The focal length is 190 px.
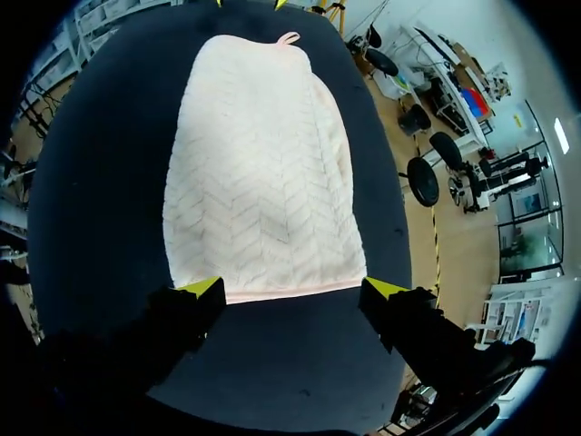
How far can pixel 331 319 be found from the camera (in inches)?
7.95

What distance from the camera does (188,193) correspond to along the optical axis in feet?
0.56

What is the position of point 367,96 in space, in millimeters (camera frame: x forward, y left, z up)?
(301, -141, 235)

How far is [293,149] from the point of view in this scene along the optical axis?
0.21m

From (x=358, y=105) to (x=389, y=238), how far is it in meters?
0.23

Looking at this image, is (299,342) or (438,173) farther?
(438,173)

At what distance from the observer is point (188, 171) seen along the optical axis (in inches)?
6.89

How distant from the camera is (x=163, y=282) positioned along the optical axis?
0.15 meters

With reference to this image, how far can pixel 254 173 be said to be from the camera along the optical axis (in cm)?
19.3

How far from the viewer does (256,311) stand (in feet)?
0.59

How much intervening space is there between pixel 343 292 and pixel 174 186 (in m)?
0.23

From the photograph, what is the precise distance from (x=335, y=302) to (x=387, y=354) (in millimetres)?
151

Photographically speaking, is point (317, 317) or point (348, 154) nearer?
point (317, 317)

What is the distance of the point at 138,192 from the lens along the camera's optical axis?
0.16m

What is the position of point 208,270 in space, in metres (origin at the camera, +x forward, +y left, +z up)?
(0.162, 0.082, -0.050)

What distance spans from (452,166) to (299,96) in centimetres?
110.2

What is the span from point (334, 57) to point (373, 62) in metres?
1.02

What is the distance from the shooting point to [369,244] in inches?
9.34

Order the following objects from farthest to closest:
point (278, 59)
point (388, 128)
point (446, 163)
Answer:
point (388, 128) → point (446, 163) → point (278, 59)

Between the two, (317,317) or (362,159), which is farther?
(362,159)

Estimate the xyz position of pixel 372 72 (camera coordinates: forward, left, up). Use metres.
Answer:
(1.337, -0.745, 1.391)

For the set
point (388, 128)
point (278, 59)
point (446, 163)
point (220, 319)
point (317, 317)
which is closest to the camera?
point (220, 319)

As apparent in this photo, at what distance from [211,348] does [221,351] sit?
0.01 meters
